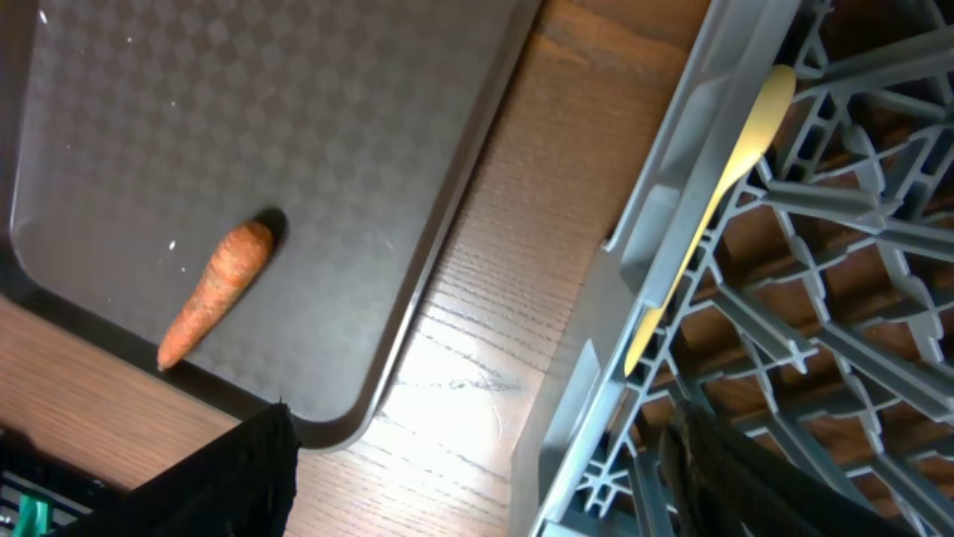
The answer for where the orange carrot seen at (243,251) is vertically in the image relative to the grey rack seen at (614,470) is up.
With the orange carrot seen at (243,251) as the reference, the grey rack seen at (614,470) lies to the right in the picture.
